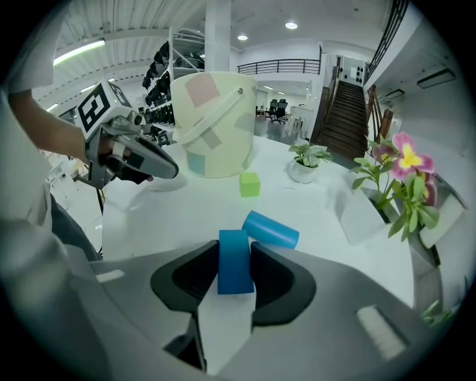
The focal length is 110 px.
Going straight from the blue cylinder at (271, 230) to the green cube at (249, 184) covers 3 inches.
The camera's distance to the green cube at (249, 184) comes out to 7 inches.
